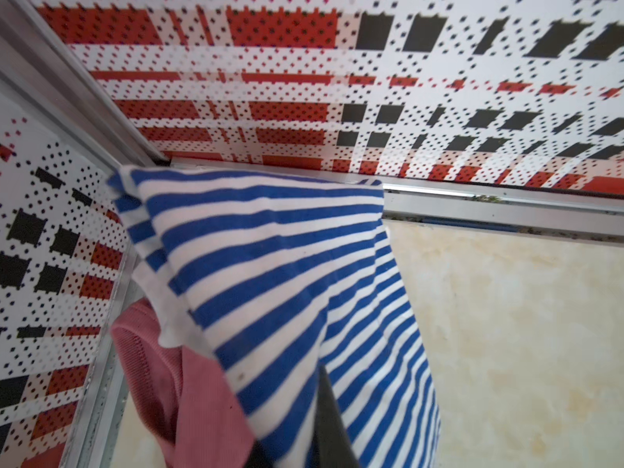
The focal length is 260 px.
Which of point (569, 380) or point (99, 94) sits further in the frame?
point (569, 380)

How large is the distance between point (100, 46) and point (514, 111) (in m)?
0.31

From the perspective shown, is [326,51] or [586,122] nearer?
[326,51]

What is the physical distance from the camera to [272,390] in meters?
0.07

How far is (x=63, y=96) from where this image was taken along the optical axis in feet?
0.56

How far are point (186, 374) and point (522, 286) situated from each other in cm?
30.1

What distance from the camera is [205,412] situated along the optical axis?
17.8 cm

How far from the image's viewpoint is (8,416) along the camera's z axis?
18.4 cm

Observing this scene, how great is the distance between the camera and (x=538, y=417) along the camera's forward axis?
0.23 meters

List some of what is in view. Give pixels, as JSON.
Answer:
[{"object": "striped cloth", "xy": [265, 263]}]

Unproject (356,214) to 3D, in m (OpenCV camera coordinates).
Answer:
(0.024, -0.010, 0.145)

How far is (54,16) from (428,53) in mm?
232

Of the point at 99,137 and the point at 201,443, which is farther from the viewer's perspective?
the point at 99,137

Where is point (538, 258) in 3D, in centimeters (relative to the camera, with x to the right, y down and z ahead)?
(21.7, 2.2, 26.7)

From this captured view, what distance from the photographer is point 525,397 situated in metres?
0.23

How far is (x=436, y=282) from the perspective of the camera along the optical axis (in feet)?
0.83

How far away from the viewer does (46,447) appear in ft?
0.71

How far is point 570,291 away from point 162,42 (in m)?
0.39
